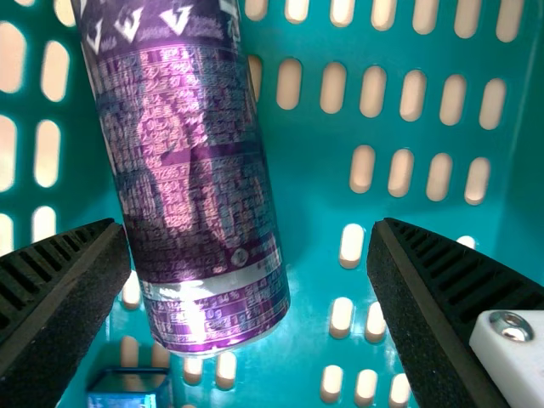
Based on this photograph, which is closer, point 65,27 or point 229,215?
point 229,215

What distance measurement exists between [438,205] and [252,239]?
0.320 feet

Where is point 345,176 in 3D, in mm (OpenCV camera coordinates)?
(34, -10, 155)

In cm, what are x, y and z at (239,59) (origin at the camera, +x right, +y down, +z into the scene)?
(-1.1, -4.6, 10.9)

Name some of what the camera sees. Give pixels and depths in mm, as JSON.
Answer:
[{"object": "purple can", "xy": [201, 188], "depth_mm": 102}]

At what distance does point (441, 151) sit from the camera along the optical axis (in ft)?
0.500

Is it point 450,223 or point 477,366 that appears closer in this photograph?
point 477,366

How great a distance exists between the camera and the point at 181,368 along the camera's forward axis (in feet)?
0.579

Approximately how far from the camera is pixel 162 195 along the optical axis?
0.333 feet

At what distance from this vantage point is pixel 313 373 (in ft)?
0.566

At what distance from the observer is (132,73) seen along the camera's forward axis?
9.7 cm

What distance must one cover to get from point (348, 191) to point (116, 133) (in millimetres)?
101

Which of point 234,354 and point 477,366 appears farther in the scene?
point 234,354

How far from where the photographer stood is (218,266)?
4.13 inches

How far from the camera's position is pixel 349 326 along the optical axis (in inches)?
6.60

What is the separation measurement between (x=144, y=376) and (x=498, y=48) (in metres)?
0.233

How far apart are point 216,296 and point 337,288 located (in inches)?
3.08

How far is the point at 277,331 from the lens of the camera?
0.557 feet
